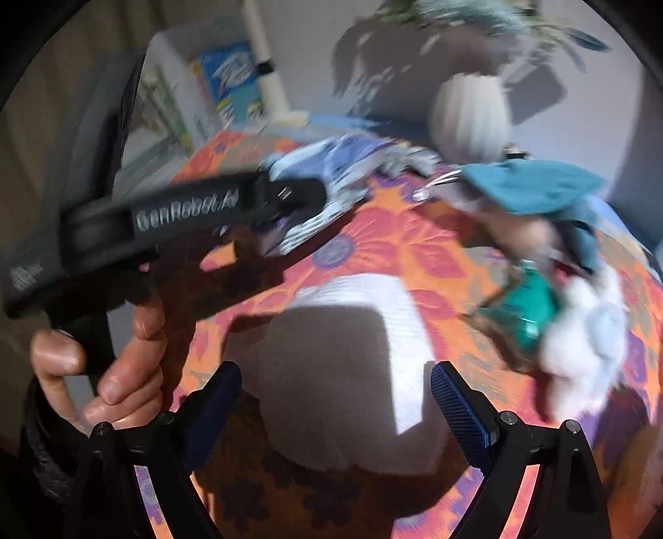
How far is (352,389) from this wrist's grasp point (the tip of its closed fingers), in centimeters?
1.6

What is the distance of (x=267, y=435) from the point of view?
117mm

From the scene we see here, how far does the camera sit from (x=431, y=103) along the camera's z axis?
0.295 metres

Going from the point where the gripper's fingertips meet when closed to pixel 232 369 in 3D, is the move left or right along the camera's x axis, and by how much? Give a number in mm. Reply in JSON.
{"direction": "left", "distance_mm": 45}

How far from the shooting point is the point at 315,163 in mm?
137

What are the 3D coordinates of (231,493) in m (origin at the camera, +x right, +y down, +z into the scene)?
(-0.056, 0.107, 0.098)

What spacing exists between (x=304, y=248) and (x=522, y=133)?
355 mm

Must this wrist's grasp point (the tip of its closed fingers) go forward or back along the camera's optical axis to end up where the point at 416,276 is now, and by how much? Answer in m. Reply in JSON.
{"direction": "forward", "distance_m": 0.032}

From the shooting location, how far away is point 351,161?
140mm

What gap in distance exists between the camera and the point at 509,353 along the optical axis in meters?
0.122

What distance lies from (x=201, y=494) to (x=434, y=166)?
321 millimetres

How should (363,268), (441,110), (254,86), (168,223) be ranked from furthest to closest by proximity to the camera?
(254,86)
(441,110)
(363,268)
(168,223)

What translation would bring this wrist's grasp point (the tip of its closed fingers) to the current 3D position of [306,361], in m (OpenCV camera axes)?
(-0.017, 0.000, 0.005)

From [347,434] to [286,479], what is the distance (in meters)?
0.040

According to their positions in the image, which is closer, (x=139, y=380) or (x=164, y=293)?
(x=139, y=380)

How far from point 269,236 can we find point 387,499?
14.6cm

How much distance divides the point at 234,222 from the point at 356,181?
0.095 metres

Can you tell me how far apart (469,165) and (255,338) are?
217mm

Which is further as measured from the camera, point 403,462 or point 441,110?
point 441,110

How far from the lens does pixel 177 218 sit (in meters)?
0.065

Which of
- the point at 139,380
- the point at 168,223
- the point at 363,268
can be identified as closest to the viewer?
the point at 168,223

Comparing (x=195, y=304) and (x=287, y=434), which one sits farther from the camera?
(x=195, y=304)

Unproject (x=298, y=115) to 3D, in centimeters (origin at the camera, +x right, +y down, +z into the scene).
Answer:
(-6.8, -33.6, 39.2)

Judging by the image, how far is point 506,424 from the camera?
6.1 cm

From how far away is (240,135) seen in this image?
1.117 feet

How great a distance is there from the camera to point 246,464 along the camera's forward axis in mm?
108

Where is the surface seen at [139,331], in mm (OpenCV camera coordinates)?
(-95, 18, 96)
